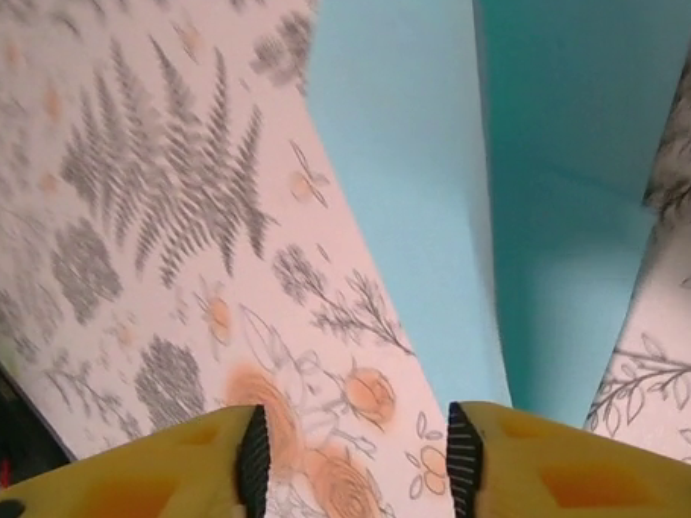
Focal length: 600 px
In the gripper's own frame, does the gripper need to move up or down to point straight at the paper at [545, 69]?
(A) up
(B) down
A

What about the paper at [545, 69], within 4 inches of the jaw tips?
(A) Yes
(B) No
A

